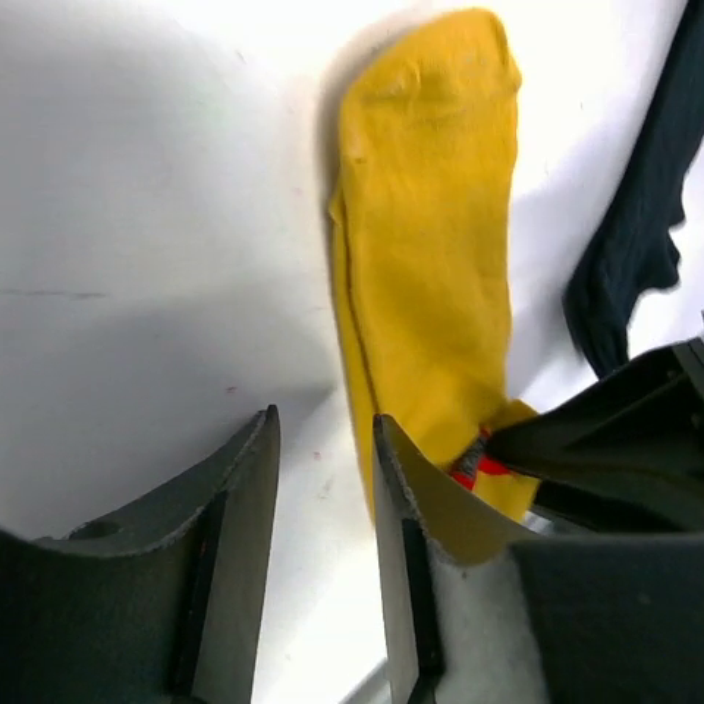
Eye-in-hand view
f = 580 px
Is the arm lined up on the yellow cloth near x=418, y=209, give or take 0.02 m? no
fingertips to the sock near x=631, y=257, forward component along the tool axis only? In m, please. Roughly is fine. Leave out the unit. 0.16
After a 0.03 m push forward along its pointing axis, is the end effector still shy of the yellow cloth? yes
